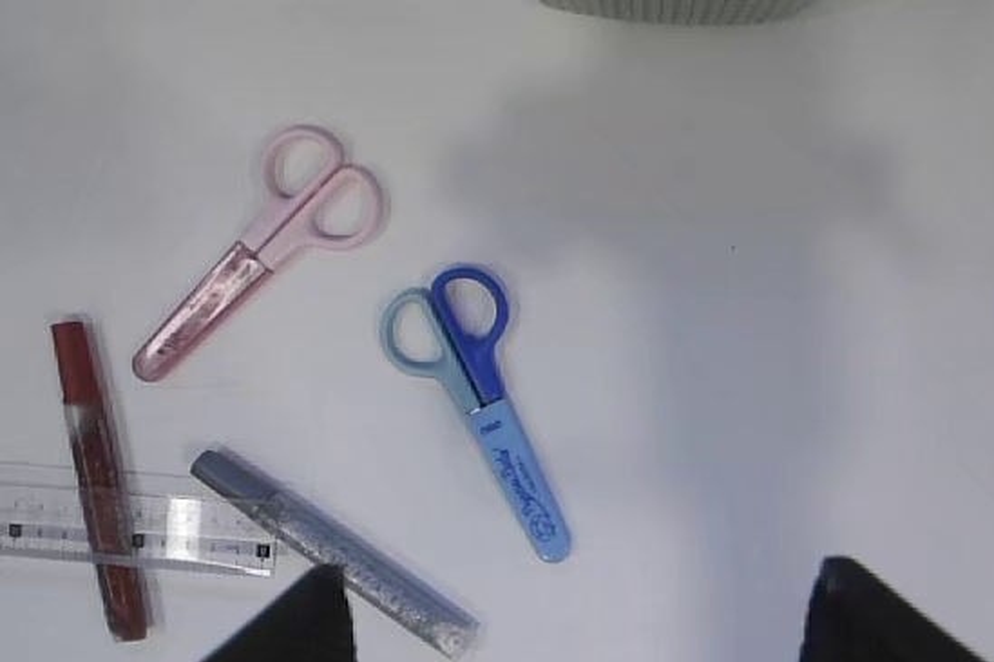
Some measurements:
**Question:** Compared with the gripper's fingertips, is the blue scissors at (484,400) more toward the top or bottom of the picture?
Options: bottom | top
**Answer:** top

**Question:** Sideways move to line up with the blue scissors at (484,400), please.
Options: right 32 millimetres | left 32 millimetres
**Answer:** left 32 millimetres

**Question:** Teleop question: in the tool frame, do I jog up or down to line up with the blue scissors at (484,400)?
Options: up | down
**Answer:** down

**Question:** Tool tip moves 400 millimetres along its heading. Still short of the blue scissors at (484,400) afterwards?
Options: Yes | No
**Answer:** No

